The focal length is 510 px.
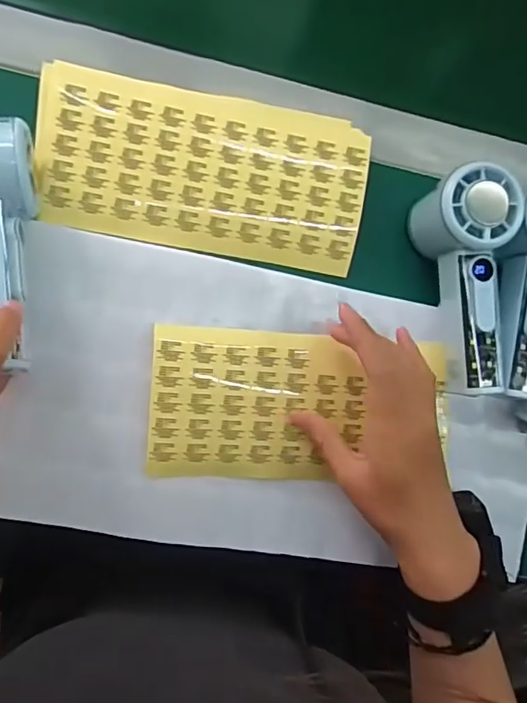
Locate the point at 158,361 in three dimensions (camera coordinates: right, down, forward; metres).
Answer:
(-0.070, 0.006, 0.332)

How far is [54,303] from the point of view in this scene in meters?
0.336

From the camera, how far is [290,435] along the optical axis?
0.357 meters

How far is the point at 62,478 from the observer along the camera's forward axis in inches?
13.47

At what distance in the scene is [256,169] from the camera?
0.360 meters

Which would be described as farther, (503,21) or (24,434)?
(503,21)

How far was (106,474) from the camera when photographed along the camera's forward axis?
34.8cm

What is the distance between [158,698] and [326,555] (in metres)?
0.165

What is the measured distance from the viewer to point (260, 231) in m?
0.365

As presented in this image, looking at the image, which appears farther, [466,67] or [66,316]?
[466,67]

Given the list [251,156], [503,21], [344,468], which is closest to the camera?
[344,468]

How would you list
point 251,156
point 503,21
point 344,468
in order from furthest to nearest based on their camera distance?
point 503,21 → point 251,156 → point 344,468

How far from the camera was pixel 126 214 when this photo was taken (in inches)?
13.75

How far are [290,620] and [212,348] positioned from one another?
0.959 ft

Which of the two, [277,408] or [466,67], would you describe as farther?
[466,67]

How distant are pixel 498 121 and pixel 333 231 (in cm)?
53.5

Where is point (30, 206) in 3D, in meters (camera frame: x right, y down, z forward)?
(-0.143, -0.089, 0.307)

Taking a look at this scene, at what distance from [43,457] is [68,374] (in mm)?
59

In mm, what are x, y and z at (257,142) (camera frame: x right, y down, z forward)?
(-5, -147, 361)

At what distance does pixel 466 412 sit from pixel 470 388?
1.74 inches

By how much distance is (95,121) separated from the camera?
13.45 inches

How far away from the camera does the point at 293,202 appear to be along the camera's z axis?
1.198 ft

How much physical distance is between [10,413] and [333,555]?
25.0 cm
